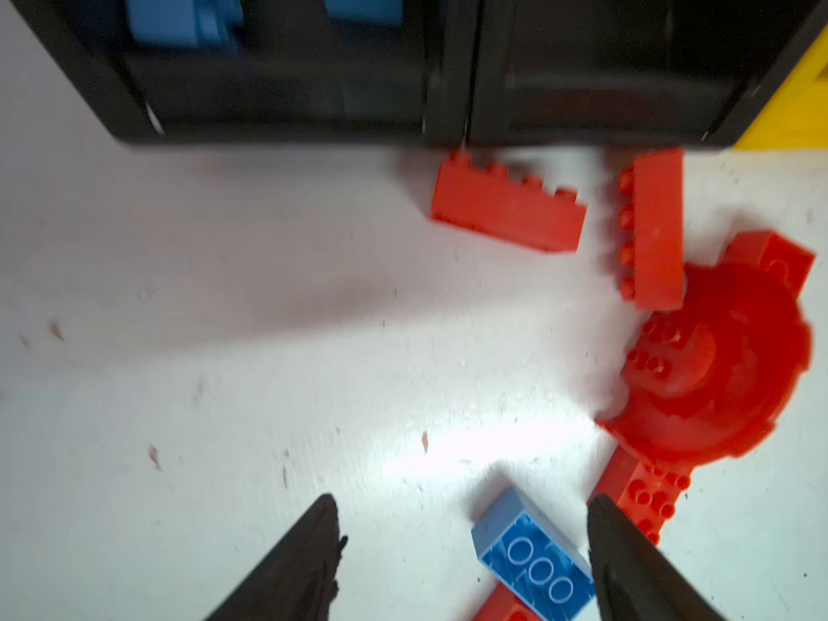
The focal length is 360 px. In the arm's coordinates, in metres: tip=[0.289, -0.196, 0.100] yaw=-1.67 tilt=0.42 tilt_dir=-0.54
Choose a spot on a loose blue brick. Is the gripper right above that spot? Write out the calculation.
Loose blue brick: pixel (533, 565)
Going straight down, the gripper lands at: (427, 404)
Error right in the image ≈ 0.050 m
Error up in the image ≈ -0.075 m
Image right, in the arm's axes = (cos(yaw), sin(yaw)) = (cos(-1.67), sin(-1.67)) = (-0.099, -0.995)
Image up, in the arm's axes = (-sin(yaw), cos(yaw)) = (0.995, -0.099)
Move = error right * image right + error up * image up = 0.050 * (-0.099, -0.995) + (-0.075) * (0.995, -0.099) = (-0.080, -0.042) m
New position = tip + move = (0.289, -0.196) + (-0.080, -0.042) = (0.209, -0.238) m
Length of the move = sqrt((-0.080)^2 + (-0.042)^2) = 0.090 m
Lined up (within 0.02 m)? 0.090 >= 0.02, so no
